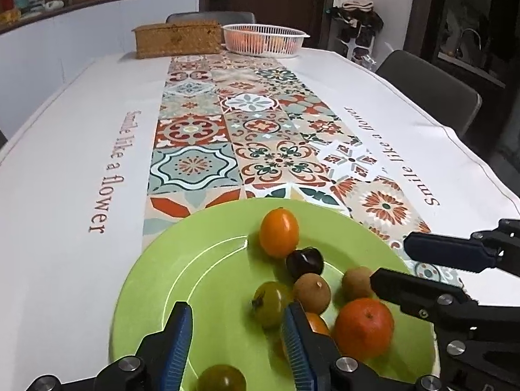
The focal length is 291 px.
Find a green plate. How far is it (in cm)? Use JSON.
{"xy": [166, 289], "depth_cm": 19.4}
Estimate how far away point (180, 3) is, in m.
1.270
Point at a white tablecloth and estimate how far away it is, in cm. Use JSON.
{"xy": [52, 180], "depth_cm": 30.3}
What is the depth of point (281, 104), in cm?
45.8
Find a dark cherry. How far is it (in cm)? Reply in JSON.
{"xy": [304, 262], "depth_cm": 19.9}
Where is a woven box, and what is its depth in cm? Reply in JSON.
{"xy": [177, 39], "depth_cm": 68.7}
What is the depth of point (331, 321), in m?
0.191
